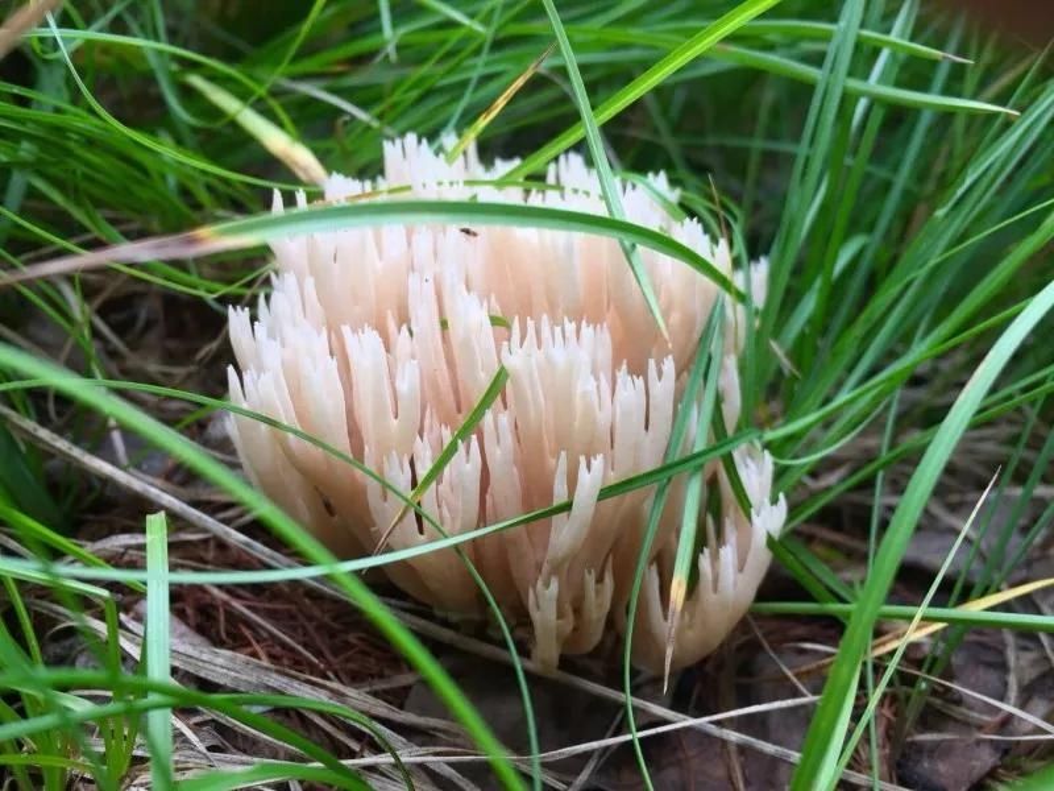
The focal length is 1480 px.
Query: Any idea how wide the yellow dried grass blade seen at (264,131) is (cm)?
Result: 0.5
Query: Exceeds 17cm in width: the coral mushroom seen at (538,437)? Answer yes or no.
Result: No
Query: Farther one, the blade of grass over mushroom seen at (694,480) or the yellow dried grass blade seen at (264,131)?
Result: yellow dried grass blade
